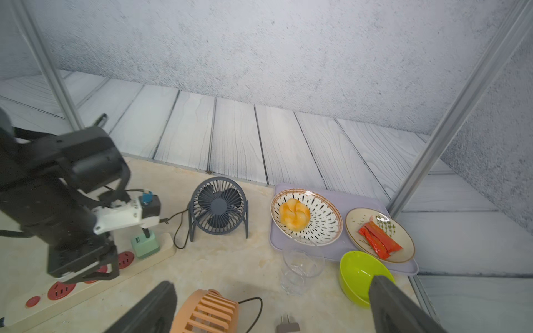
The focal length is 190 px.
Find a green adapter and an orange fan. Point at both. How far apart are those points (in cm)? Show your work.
Green adapter: at (145, 244), depth ≈ 36.1 cm
Orange fan: at (206, 313), depth ≈ 23.2 cm
Offset in the image plane ≈ 16.3 cm
Depth offset = 36.1 - 23.2 = 12.9 cm
Distance = √(offset in the image plane² + depth offset²) = √(16.3² + 12.9²) = 20.8 cm
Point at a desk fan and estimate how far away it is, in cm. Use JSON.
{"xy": [219, 206], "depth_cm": 42.8}
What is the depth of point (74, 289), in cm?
33.0
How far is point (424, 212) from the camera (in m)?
0.548
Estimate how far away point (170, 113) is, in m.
0.644
